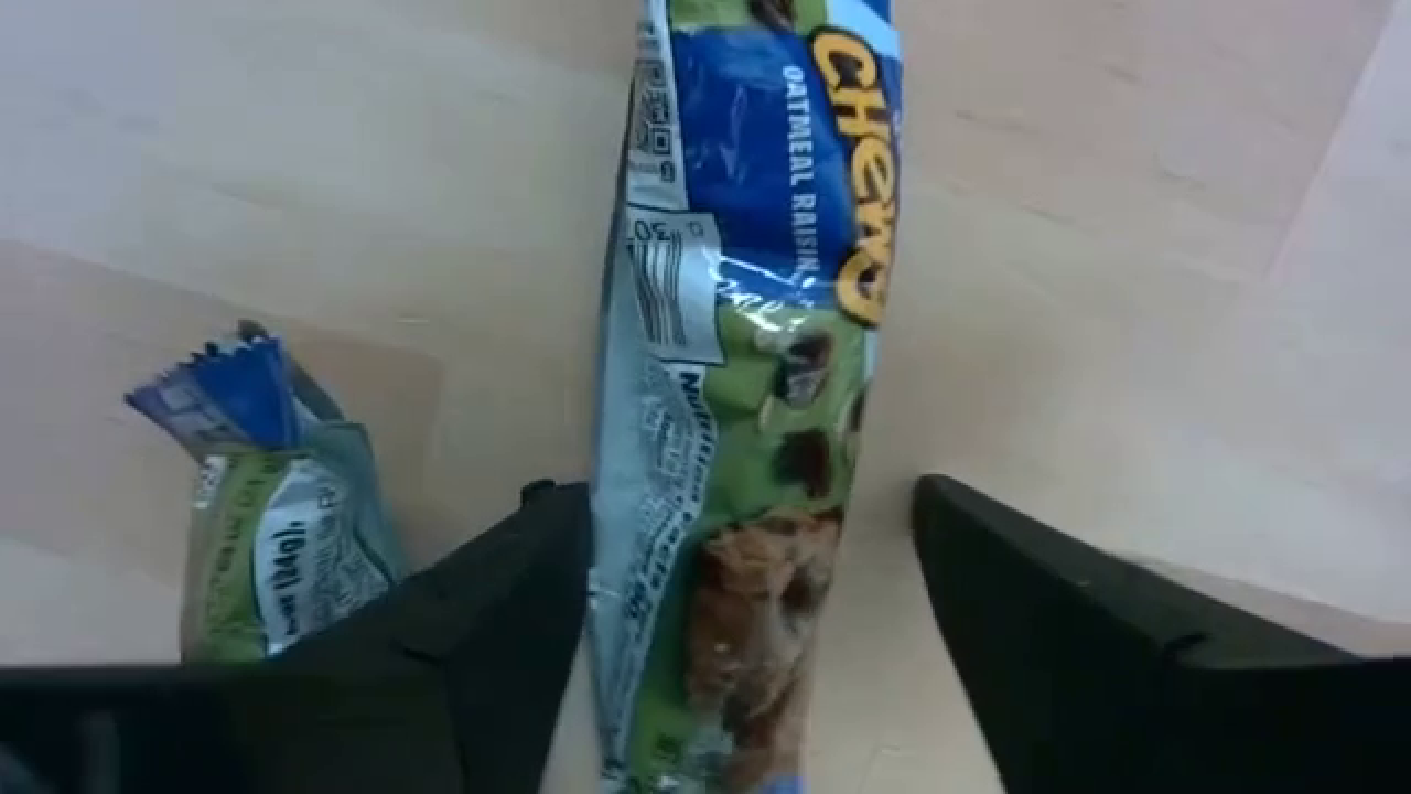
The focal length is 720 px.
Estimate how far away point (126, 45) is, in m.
0.090
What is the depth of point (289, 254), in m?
0.097
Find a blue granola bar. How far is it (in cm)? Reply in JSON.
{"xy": [739, 331], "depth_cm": 8.0}
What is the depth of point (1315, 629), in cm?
11.7
